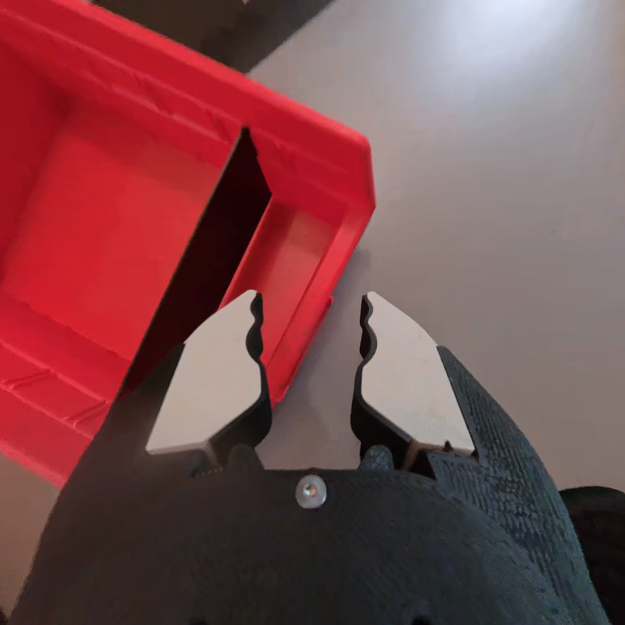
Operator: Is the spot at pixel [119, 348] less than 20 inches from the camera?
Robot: yes
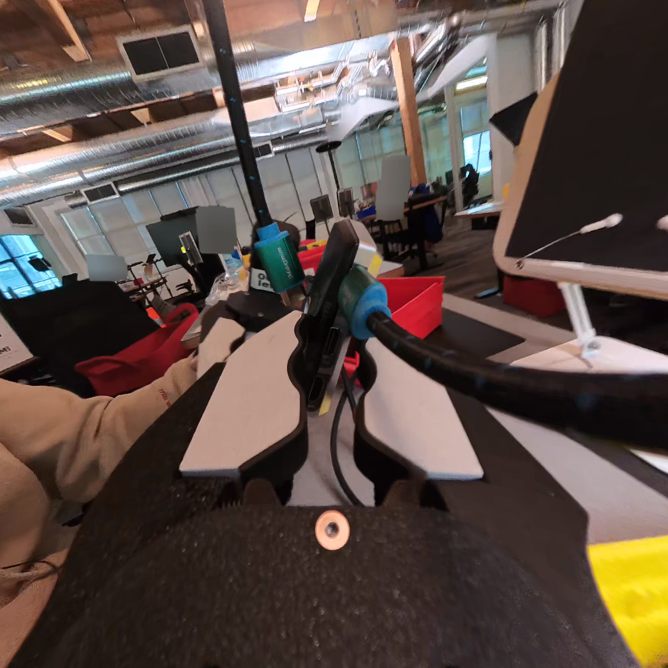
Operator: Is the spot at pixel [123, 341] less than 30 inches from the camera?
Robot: no
